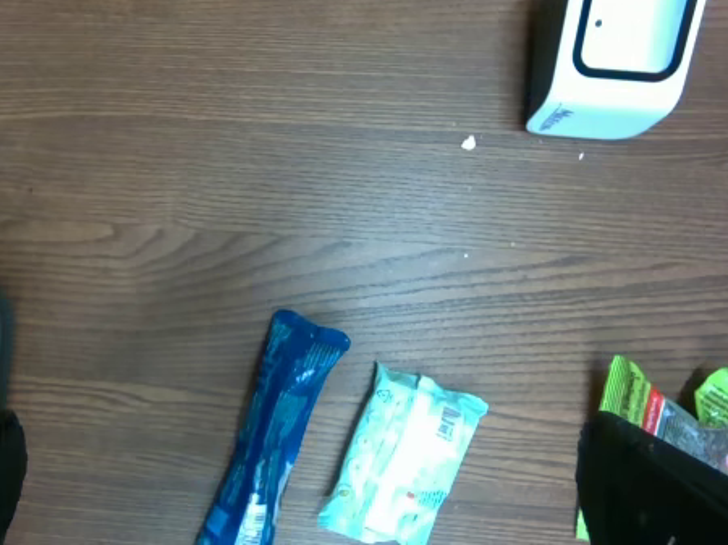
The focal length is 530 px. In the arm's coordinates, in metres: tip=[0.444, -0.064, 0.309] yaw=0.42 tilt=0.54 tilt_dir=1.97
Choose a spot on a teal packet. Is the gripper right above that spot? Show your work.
Teal packet: pixel (418, 422)
Going straight down, the gripper lands at: (286, 335)
Error right in the image ≈ 0.095 m
Error up in the image ≈ -0.060 m
Image right, in the arm's axes = (cos(yaw), sin(yaw)) = (cos(0.42), sin(0.42)) = (0.913, 0.408)
Image up, in the arm's axes = (-sin(yaw), cos(yaw)) = (-0.408, 0.913)
Move = error right · image right + error up · image up = 0.095 · (0.913, 0.408) + (-0.060) · (-0.408, 0.913) = (0.111, -0.016) m
Target = tip + move = (0.444, -0.064) + (0.111, -0.016) = (0.555, -0.080) m
Length of the move = √(0.111² + (-0.016)²) = 0.112 m
Lined up (within 0.02 m)? 0.112 ≥ 0.02, so no
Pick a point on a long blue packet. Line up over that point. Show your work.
Long blue packet: pixel (308, 348)
Going straight down, the gripper lands at: (286, 335)
Error right in the image ≈ 0.016 m
Error up in the image ≈ -0.008 m
Image right, in the arm's axes = (cos(yaw), sin(yaw)) = (cos(0.42), sin(0.42)) = (0.913, 0.408)
Image up, in the arm's axes = (-sin(yaw), cos(yaw)) = (-0.408, 0.913)
Move = error right · image right + error up · image up = 0.016 · (0.913, 0.408) + (-0.008) · (-0.408, 0.913) = (0.018, -0.001) m
Target = tip + move = (0.444, -0.064) + (0.018, -0.001) = (0.462, -0.065) m
Length of the move = √(0.018² + (-0.001)²) = 0.018 m
Already lined up (within 0.02 m)? 0.018 < 0.02, so yes
